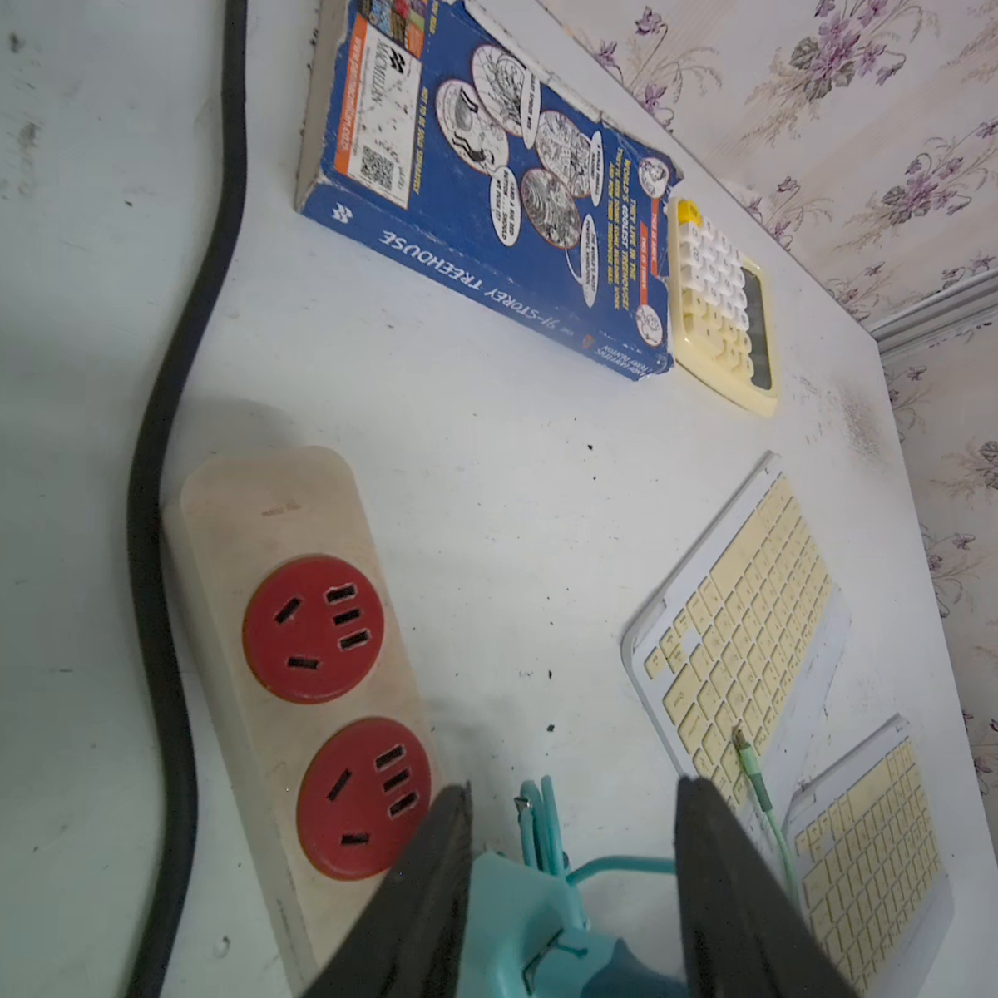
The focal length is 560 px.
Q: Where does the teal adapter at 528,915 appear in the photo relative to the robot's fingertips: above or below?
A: Below
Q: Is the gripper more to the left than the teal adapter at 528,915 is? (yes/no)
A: No
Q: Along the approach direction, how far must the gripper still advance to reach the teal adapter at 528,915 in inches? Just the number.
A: 0.3
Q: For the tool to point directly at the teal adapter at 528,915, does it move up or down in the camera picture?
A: down
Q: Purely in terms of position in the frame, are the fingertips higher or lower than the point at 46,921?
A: Higher
